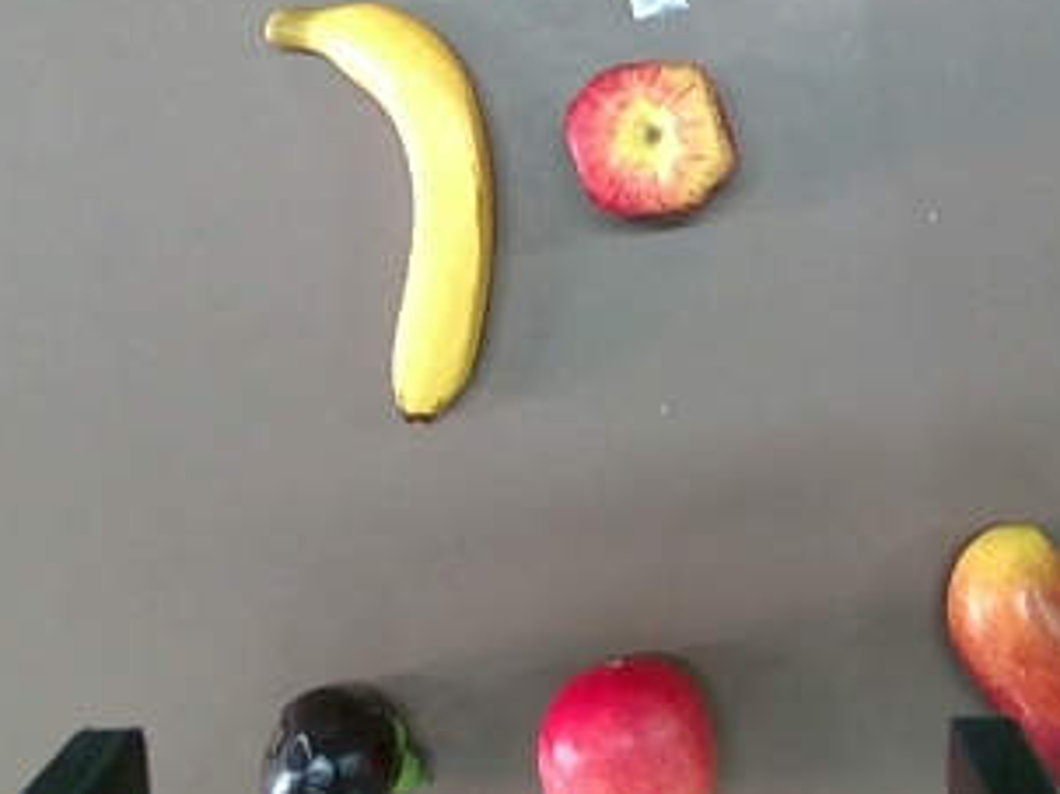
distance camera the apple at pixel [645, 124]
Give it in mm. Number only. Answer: 543
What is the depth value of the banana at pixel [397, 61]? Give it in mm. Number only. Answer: 576
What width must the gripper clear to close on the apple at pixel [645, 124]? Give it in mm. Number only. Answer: 64
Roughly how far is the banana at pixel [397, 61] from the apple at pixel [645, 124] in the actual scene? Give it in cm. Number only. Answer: 11.4
